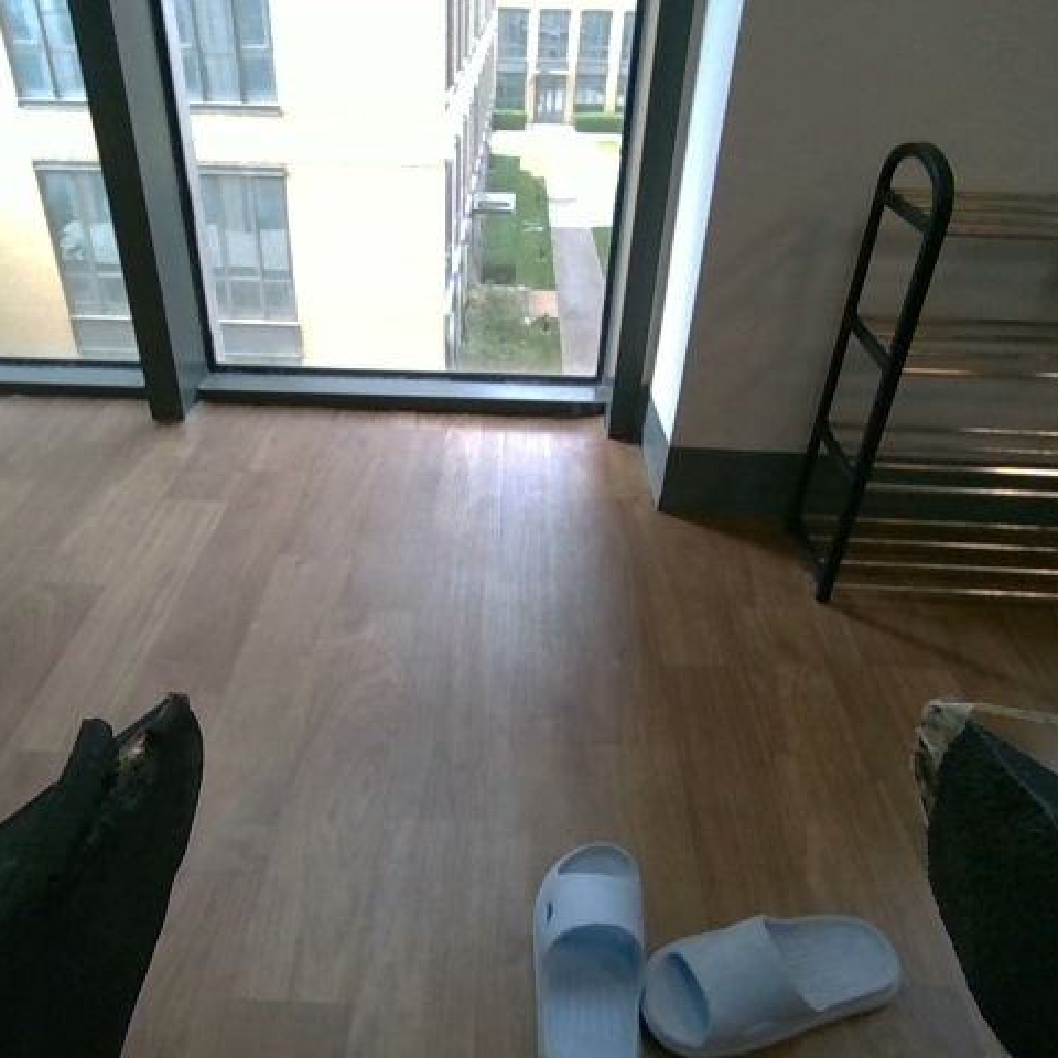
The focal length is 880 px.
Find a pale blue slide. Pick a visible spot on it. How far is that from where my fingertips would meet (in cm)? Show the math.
Where the fingertips would meet: pixel (548, 727), depth ≈ 10.2 cm
Pale blue slide: pixel (591, 891), depth ≈ 68.4 cm
Ahead = object depth − fingertip depth = 68.4 − 10.2 = 58.2 cm
Right of the fingertips ≈ 8.5 cm
Down from the fingertips ≈ 25.1 cm
Total distance = √(ahead² + right² + down²) = √(58.2² + 8.5² + 25.1²) = 63.9 cm
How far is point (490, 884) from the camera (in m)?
0.740
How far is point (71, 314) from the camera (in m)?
1.684
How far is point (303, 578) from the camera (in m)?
1.107
